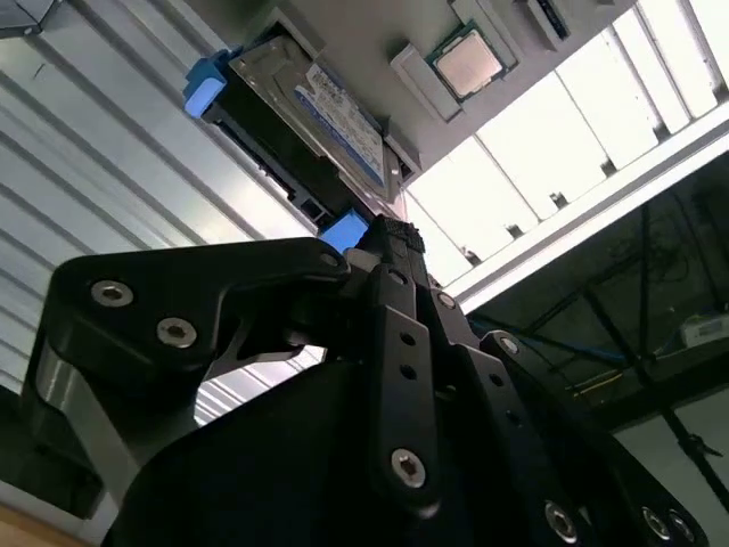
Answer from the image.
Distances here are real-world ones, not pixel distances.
- What is the distance between the spot at (287, 494) and the spot at (386, 376), measured point to point?
- Around 2.6 centimetres, point to point.
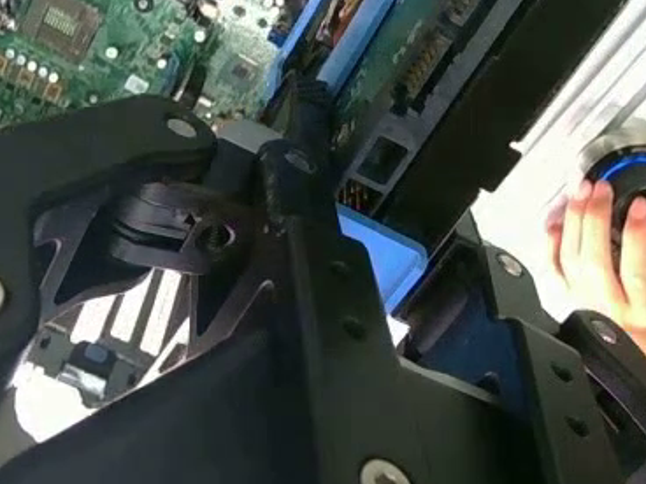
- What is the distance between the spot at (390, 249) and the spot at (504, 195), measured point to point?
- Around 41.2 centimetres, point to point.
